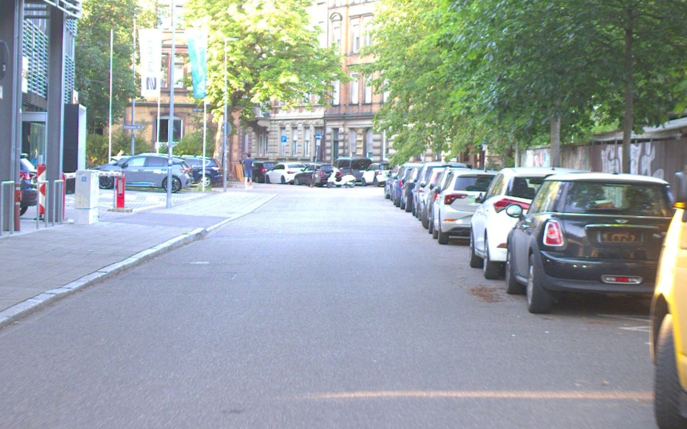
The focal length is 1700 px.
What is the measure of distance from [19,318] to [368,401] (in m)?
5.52

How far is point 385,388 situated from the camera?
11.1m

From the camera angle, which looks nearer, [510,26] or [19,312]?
[19,312]

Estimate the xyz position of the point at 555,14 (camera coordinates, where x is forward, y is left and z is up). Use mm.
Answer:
(31955, -3984, 3748)

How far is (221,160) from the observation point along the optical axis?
77687 mm

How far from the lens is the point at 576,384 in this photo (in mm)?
11582

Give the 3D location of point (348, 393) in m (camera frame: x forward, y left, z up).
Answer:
(10.82, -0.03, -1.13)

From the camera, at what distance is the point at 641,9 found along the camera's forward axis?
3145cm

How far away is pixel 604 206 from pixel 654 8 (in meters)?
16.2

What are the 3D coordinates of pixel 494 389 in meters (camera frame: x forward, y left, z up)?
(11.17, -0.99, -1.14)

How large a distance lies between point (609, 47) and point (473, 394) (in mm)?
22904

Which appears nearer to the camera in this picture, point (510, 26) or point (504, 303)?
point (504, 303)

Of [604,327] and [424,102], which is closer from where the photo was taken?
[604,327]

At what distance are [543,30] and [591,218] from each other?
14948 mm

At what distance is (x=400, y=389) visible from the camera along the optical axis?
11047 mm

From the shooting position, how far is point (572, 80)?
31.0 metres

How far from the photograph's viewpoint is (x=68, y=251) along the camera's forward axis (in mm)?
24751

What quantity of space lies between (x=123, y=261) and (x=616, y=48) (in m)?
14.3

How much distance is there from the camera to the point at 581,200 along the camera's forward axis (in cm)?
1659

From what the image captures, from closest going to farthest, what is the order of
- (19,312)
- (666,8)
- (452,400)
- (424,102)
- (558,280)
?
1. (452,400)
2. (19,312)
3. (558,280)
4. (666,8)
5. (424,102)

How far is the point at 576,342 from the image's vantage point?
46.6ft

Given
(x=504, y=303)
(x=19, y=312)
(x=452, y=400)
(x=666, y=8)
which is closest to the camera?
(x=452, y=400)

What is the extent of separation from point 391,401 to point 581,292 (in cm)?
689
